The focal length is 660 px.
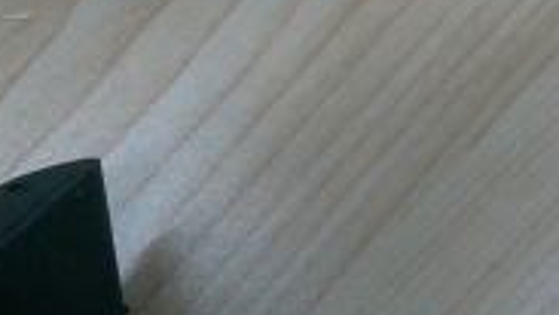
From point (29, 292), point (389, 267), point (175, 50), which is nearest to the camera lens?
point (29, 292)

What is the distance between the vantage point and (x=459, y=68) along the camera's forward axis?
0.109 metres

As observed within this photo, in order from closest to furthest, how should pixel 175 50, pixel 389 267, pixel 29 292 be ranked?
pixel 29 292 < pixel 389 267 < pixel 175 50

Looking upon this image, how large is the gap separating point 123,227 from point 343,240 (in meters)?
0.034

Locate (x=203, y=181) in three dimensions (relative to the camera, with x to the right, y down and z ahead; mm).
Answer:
(-11, 4, 107)

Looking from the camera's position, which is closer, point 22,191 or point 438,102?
point 22,191

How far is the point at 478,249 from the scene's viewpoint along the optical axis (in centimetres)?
9.5

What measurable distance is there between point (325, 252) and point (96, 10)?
0.062 metres

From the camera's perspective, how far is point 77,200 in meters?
0.082

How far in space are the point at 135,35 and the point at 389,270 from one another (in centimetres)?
6.1

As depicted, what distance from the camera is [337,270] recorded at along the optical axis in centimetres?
9.7

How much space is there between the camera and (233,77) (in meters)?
0.115

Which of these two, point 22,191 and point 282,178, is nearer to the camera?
point 22,191

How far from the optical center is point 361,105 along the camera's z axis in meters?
0.109

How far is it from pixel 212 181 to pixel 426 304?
0.126 feet

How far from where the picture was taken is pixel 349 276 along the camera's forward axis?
97mm

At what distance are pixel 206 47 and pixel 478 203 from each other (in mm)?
54

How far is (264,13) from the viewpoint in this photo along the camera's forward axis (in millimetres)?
120

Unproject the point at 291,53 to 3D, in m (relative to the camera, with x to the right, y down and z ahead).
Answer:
(0.003, -0.018, 0.115)

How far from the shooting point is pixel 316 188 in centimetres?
10.4

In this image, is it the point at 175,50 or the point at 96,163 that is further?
the point at 175,50

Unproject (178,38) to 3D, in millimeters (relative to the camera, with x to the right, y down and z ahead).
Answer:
(-17, -21, 120)
